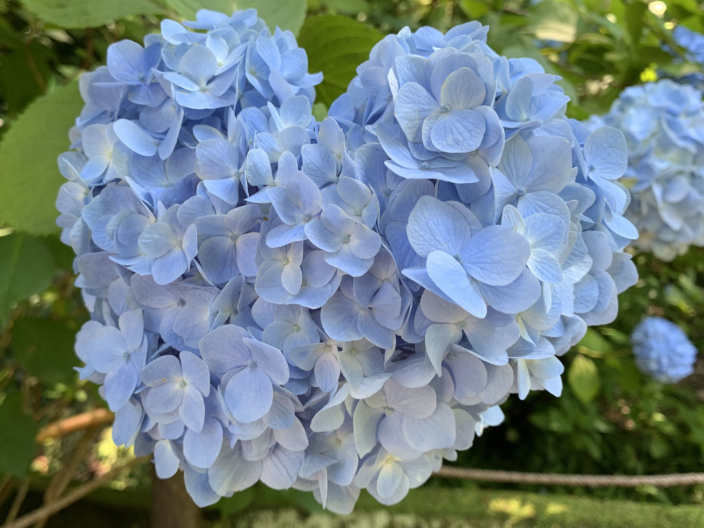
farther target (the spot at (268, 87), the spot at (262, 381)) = spot at (268, 87)
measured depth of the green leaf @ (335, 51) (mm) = 349
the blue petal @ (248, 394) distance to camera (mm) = 215
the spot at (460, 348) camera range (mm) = 211
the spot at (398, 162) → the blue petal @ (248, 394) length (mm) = 88
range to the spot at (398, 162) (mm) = 207
